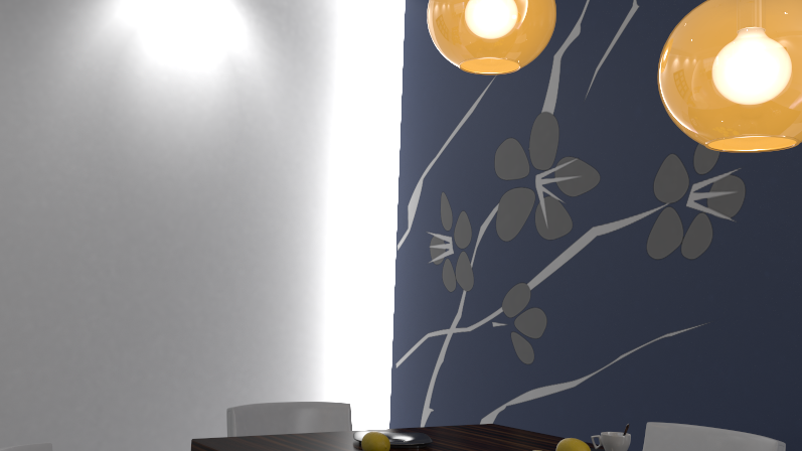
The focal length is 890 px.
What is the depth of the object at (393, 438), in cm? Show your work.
Edge pixels: (354, 438), (430, 438)
True span ≈ 22.7 cm
Span in pixels = 430 - 354 = 76 px
Distance = focal length * true span / span in pixels = 890 * 22.7 / 76 = 265.8 cm
